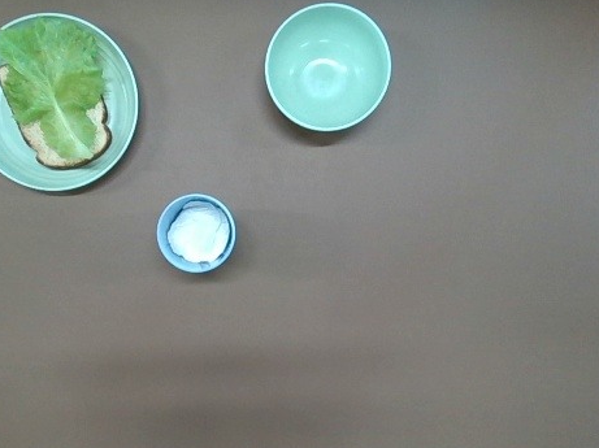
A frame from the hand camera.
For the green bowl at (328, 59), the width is 5 in.
